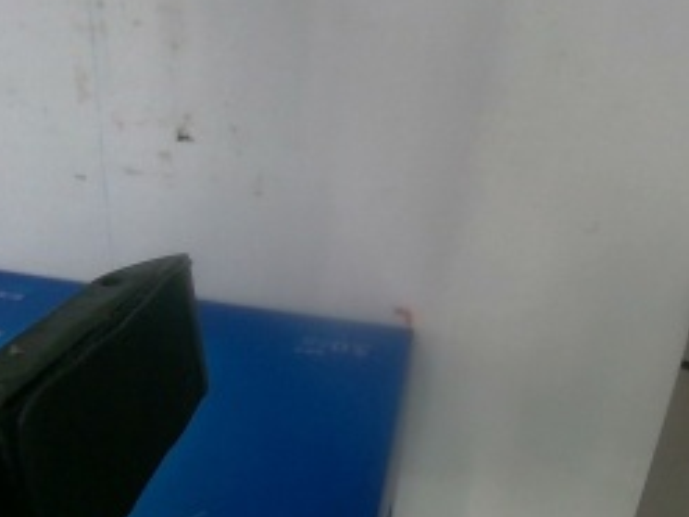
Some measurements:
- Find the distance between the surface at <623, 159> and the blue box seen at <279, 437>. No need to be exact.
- Best guess: 0.19 m.
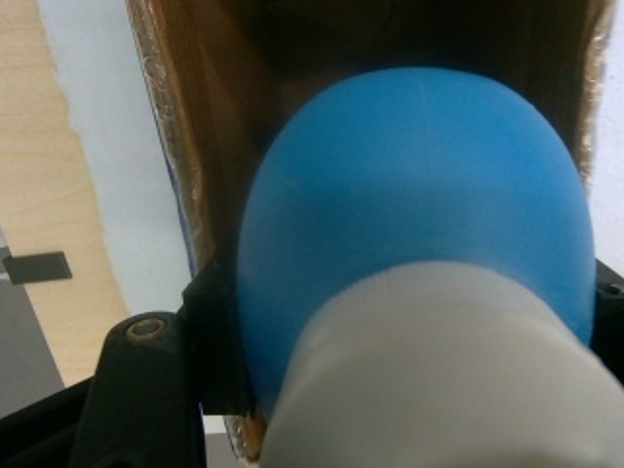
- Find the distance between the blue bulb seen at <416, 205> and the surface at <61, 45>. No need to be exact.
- Best guess: 0.27 m.
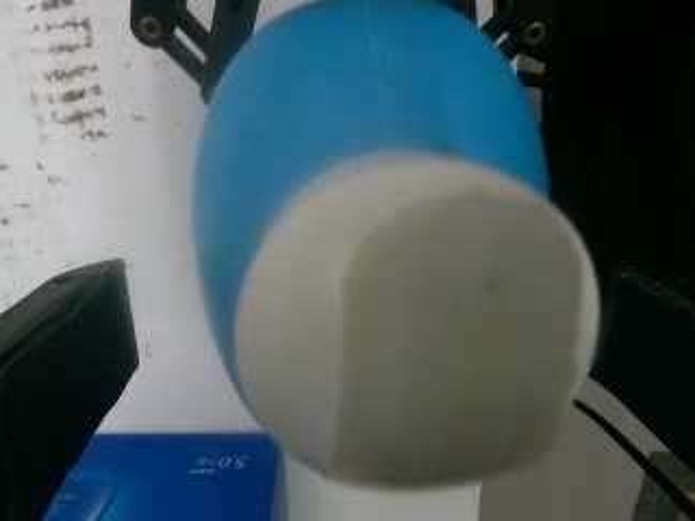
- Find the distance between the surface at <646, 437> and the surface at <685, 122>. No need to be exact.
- Best guess: 1.09 m.
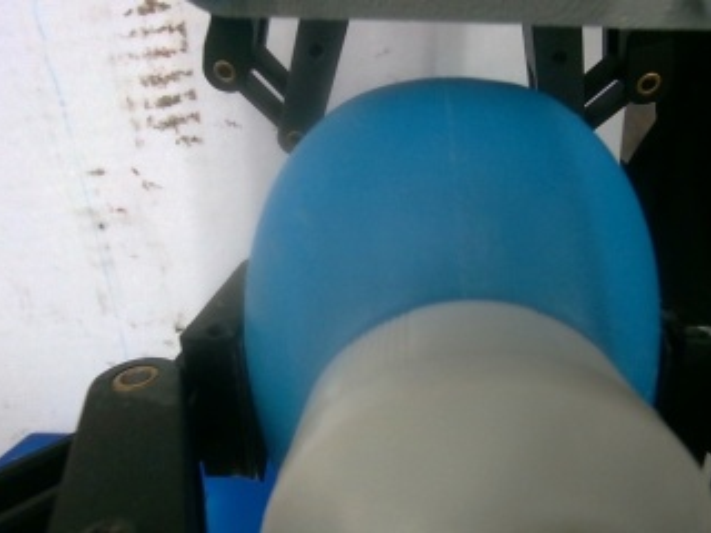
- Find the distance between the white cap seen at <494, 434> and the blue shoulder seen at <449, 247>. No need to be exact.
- Best guess: 0.03 m.
